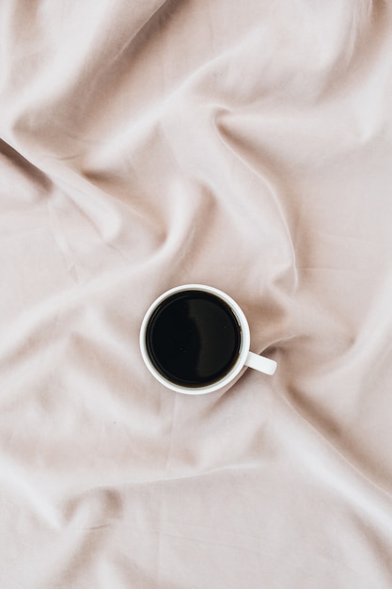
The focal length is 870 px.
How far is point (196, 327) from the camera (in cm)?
67.5
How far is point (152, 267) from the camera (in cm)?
69.6
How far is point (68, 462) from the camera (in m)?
0.69
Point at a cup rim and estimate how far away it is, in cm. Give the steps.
Pixel: (242, 347)
Opposite edges: (141, 354), (248, 328)
Size in pixels = √((248 - 141)² + (354 - 328)²) = 110 px
Physical size ≈ 8.4 cm
Distance from the camera = focal length · physical size / size in pixels = 870 · 8.4 / 110 = 66.4 cm
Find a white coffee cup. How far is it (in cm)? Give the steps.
Pixel: (197, 325)
Opposite edges: (143, 319), (275, 369)
Size in pixels = √((275 - 143)² + (369 - 319)²) = 141 px
Physical size ≈ 11.0 cm
Distance from the camera = focal length · physical size / size in pixels = 870 · 11.0 / 141 = 67.9 cm
